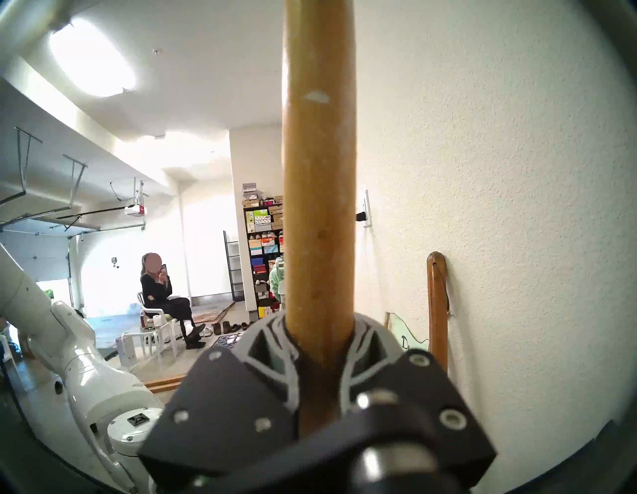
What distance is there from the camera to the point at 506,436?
0.276 meters

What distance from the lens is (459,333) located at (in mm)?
397

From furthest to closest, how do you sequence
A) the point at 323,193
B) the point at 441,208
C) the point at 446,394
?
1. the point at 441,208
2. the point at 323,193
3. the point at 446,394

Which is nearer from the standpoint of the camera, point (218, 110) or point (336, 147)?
point (336, 147)

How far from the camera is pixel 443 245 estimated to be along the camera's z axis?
425 mm

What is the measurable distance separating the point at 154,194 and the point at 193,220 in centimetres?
110.6

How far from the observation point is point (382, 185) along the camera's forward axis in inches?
25.14

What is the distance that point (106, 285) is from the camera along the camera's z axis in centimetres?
489.6

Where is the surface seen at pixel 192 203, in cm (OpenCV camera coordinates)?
(-291.2, -91.1, 560.3)

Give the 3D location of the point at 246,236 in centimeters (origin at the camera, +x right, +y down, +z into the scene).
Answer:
(-103.6, -7.6, 365.4)

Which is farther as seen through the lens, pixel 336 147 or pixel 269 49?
pixel 269 49

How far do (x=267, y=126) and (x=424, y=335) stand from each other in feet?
13.507

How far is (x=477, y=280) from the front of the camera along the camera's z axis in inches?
13.82

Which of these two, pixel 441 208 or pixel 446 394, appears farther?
pixel 441 208

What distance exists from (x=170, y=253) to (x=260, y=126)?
3556 mm

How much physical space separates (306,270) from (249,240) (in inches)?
142.96

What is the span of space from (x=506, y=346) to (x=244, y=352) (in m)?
0.380

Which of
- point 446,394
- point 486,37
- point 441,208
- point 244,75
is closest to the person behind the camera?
point 446,394

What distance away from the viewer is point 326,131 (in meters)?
0.081

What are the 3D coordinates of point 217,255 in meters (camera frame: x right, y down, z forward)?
(-2.284, 0.335, 5.593)

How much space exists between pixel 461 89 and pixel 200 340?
3679 millimetres

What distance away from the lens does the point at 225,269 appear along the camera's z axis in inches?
220.27

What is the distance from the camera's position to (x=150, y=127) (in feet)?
11.181
